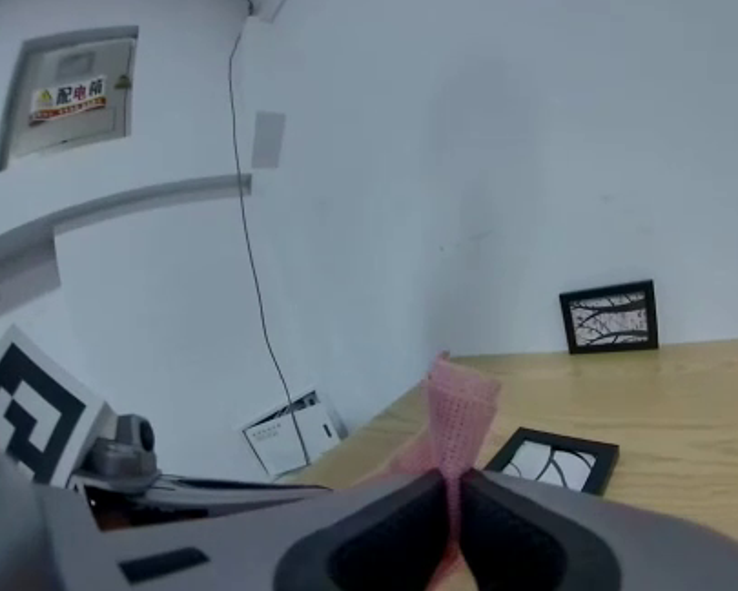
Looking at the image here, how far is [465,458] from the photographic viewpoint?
89 mm

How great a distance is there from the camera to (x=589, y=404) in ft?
0.772

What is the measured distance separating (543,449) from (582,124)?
441mm

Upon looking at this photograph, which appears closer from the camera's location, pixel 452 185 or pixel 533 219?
pixel 533 219

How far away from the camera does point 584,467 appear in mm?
154

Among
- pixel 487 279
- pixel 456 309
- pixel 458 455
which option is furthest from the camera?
pixel 456 309

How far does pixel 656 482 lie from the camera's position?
10.3cm

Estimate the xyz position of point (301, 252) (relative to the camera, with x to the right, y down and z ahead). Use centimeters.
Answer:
(-24.2, -15.3, 102.4)

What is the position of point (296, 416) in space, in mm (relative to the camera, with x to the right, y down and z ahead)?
(-247, 376, 848)

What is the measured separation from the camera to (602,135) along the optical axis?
27.6cm

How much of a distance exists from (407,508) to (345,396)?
101.5cm

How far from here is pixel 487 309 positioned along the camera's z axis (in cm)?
49.8

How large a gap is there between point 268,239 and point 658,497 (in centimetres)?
113.8

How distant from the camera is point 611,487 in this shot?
0.416ft

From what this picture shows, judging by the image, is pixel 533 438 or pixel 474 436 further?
pixel 533 438

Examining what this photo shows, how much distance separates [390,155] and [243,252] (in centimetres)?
61.5

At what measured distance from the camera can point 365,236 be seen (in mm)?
732

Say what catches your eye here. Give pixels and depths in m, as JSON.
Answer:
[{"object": "pink cloth", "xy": [460, 407], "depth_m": 0.094}]
